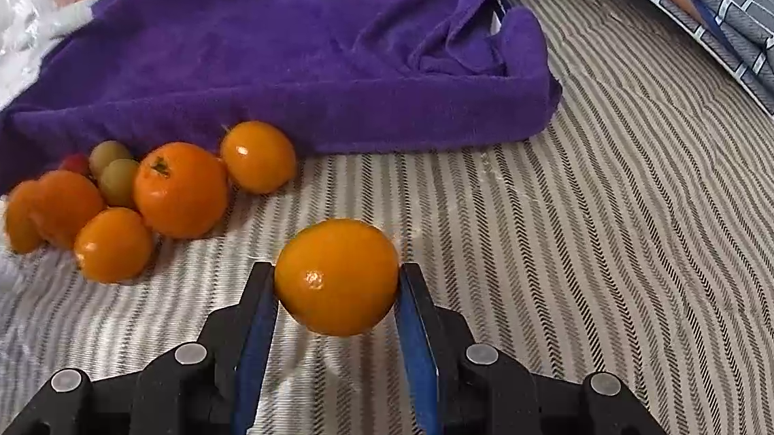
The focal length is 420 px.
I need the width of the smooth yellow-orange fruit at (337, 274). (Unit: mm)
About 32 millimeters.
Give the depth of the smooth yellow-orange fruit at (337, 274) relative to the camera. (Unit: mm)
Roughly 100 millimeters.
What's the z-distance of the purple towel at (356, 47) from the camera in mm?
Estimated at 248 millimeters.
